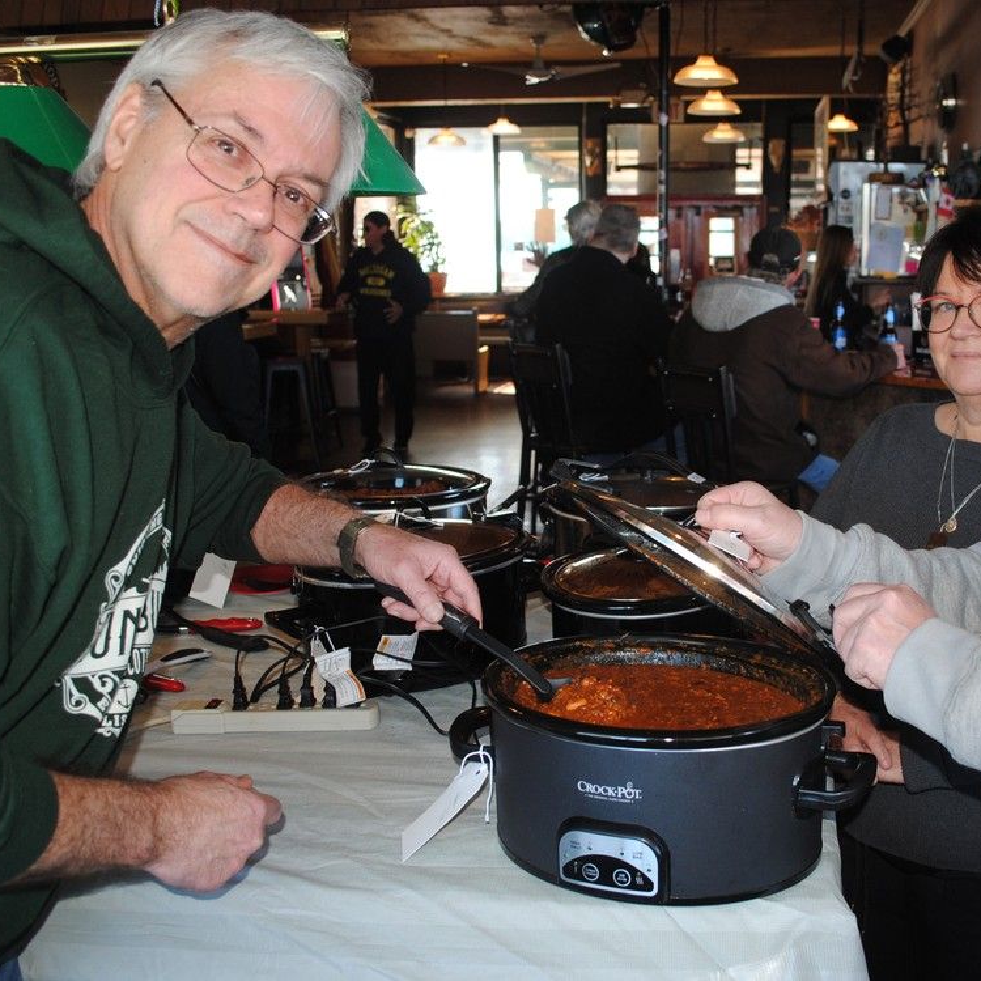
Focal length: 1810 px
1. 0.7 meters: is the black slow cooker seen at x=674, y=776 wider than that? Write 1 for yes and 0 for no.
0
2. wondering how long the glass lid seen at x=699, y=567 is
Roughly is fine.
About 0.3 meters
